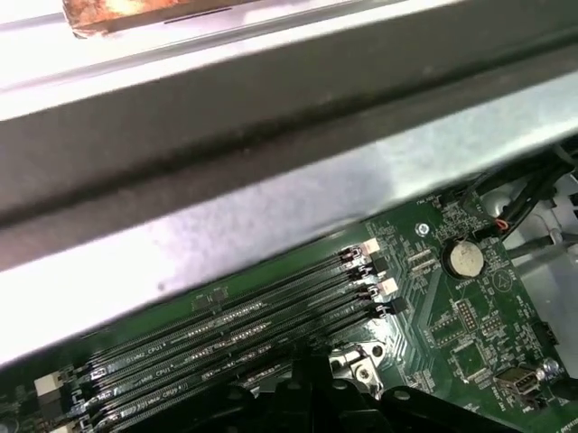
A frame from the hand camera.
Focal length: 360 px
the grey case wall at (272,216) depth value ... 3.2 centimeters
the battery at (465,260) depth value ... 19.3 centimeters
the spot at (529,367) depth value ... 18.7 centimeters
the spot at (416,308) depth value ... 19.0 centimeters
